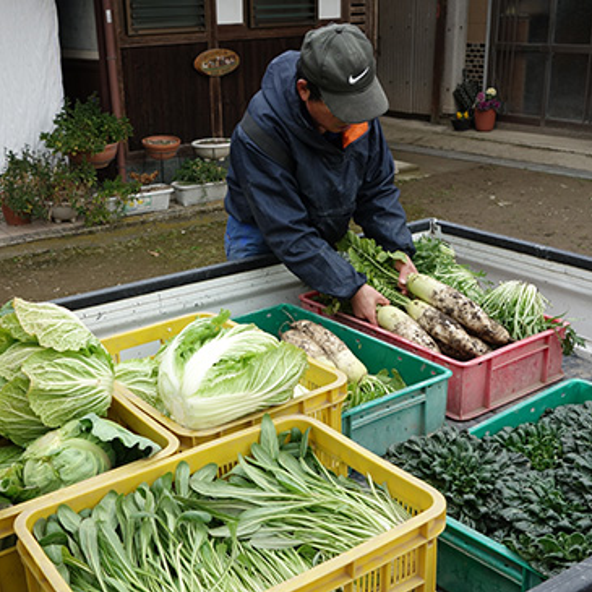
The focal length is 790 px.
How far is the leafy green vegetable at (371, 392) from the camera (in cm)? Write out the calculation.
Edges: (343, 406), (404, 382)
Physical span: about 26.6 cm
Span in the image = sqrt((404 - 343)^2 + (406 - 382)^2) = 66 px
Depth = focal length * physical span / span in the image = 790 * 26.6 / 66 = 318.4 cm
